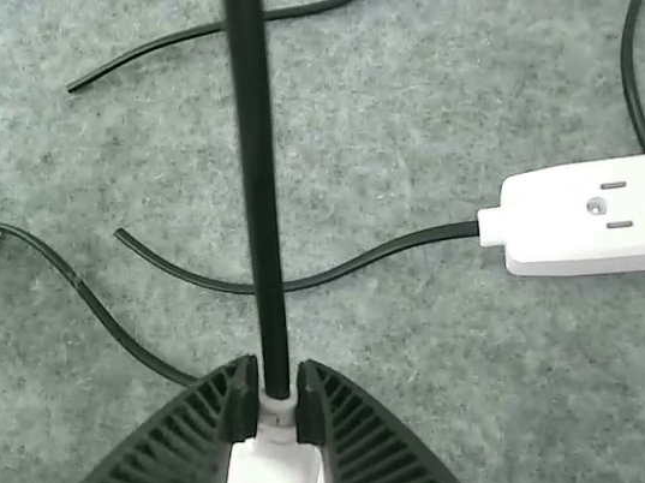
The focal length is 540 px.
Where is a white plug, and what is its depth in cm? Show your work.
Pixel: (613, 215)
Edges: (581, 164), (589, 273)
Span in the image = sqrt((589 - 581)^2 + (273 - 164)^2) = 109 px
Physical span ≈ 3.2 cm
Depth = focal length * physical span / span in the image = 540 * 3.2 / 109 = 15.9 cm
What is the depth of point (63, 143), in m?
0.228
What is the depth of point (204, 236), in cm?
20.3
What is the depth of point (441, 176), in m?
0.191
